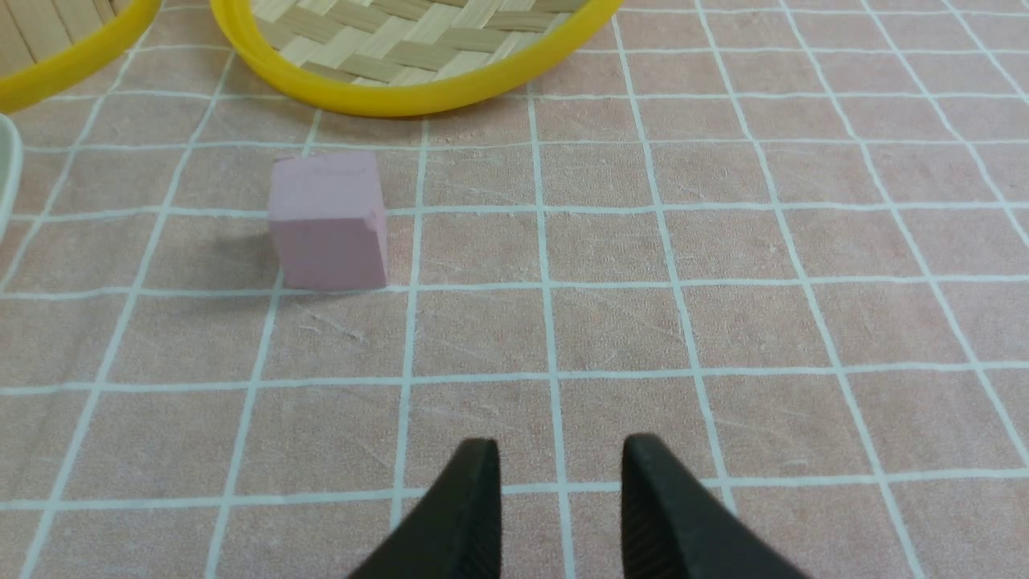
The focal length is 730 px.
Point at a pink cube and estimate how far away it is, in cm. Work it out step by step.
Position in the image: (326, 207)
Edge pixels: (324, 154), (330, 290)
Apparent span = √((330 - 324)² + (290 - 154)²) = 136 px
Real span ≈ 4.8 cm
Depth = focal length × real span / apparent span = 730 × 4.8 / 136 = 25.8 cm
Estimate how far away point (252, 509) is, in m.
0.208
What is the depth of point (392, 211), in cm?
29.0
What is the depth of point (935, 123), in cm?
33.6
